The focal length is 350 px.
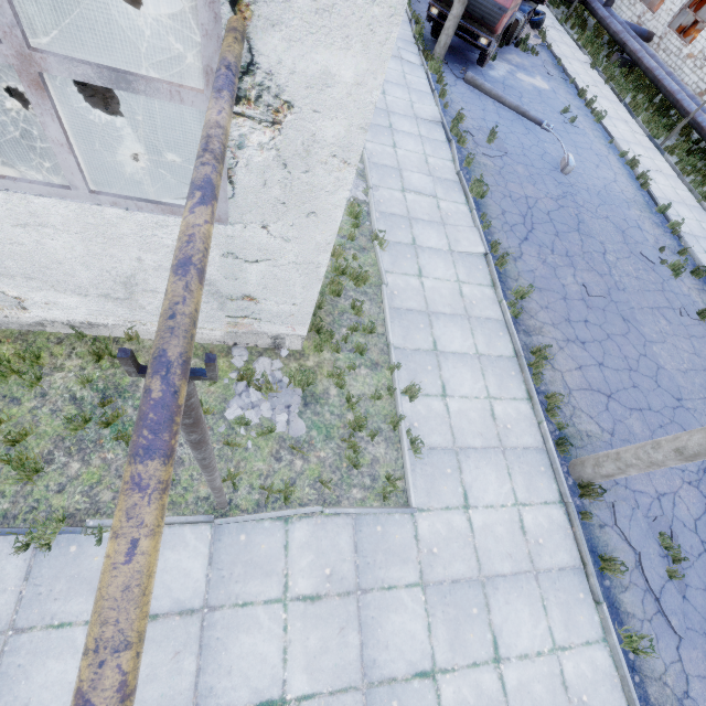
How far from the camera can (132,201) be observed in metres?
3.62

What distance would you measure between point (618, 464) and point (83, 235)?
836 centimetres

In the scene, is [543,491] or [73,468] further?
[543,491]

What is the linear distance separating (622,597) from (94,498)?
328 inches

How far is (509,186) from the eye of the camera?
447 inches

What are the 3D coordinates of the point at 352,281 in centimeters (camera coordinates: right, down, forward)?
(-1, -154, 764)

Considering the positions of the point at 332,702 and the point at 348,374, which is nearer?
the point at 332,702

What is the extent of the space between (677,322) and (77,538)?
14.5 metres

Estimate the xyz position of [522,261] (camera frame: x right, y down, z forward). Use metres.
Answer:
(4.62, -2.49, 9.64)

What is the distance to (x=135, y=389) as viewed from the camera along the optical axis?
541cm

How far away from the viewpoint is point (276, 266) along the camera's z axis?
4535 mm

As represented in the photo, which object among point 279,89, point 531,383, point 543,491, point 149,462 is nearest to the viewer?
point 149,462

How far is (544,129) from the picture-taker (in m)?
14.1

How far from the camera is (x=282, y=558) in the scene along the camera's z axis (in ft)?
16.0

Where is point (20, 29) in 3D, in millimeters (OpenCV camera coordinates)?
(-2271, -2211, 2410)

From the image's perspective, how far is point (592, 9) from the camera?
2322cm

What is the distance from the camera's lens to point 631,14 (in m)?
25.3

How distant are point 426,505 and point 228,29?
6.11m

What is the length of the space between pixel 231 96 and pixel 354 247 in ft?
20.7

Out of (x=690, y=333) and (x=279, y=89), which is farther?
(x=690, y=333)

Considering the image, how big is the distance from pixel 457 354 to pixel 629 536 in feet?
14.7

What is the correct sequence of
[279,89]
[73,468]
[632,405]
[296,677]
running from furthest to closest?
[632,405], [73,468], [296,677], [279,89]

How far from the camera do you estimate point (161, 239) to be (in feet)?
13.2
